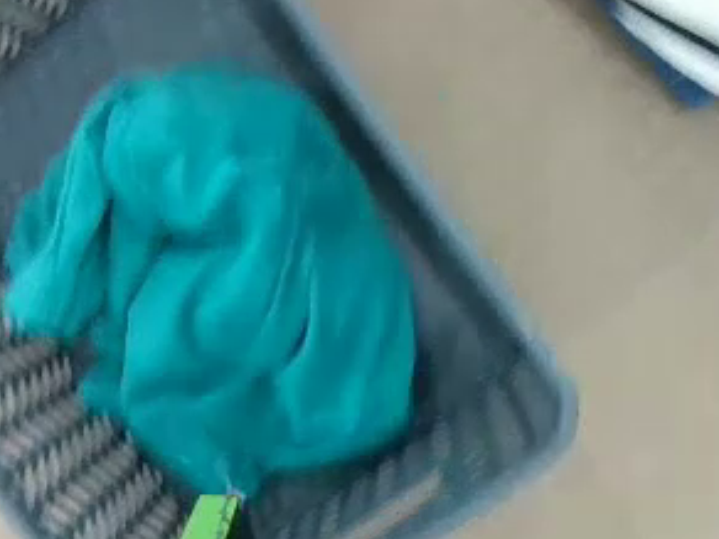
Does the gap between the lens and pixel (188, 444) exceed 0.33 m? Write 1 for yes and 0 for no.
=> 1
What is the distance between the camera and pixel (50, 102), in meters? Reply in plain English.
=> Seen from the camera, pixel (50, 102) lies at a depth of 0.453 m.
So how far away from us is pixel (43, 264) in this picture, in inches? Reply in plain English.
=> The depth of pixel (43, 264) is 14.5 in.
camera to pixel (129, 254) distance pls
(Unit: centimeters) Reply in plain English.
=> Pixel (129, 254) lies at roughly 39.3 cm from the camera.
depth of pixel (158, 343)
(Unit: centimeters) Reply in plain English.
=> From the lens, pixel (158, 343) is about 39.4 cm away.
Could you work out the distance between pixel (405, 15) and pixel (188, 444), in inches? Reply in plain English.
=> Taking depth into account, pixel (405, 15) and pixel (188, 444) are 9.3 in apart.
